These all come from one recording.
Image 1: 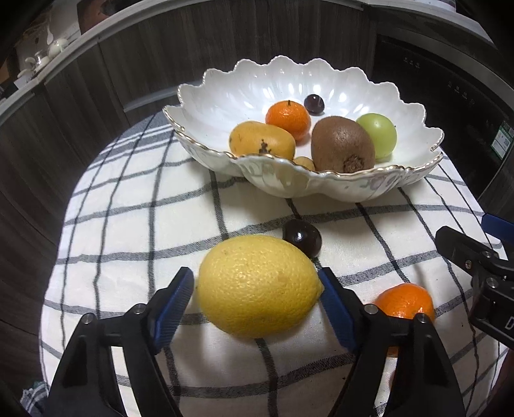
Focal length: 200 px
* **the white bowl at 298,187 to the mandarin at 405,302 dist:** 91 mm.
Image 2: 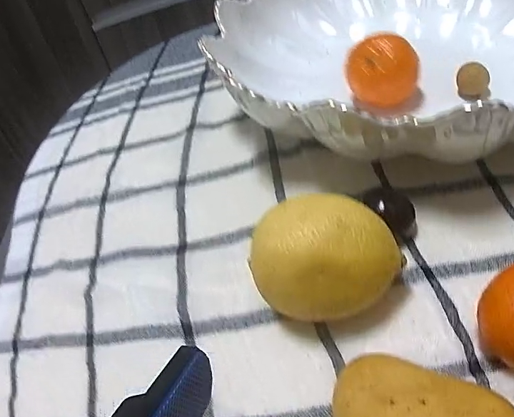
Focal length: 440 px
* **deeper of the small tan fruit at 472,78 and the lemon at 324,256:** The small tan fruit.
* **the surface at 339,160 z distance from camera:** 263 mm.
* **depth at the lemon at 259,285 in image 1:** 77 mm.
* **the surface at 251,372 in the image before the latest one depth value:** 92 mm.
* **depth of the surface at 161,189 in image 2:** 288 mm.
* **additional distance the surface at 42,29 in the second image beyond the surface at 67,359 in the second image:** 599 mm.
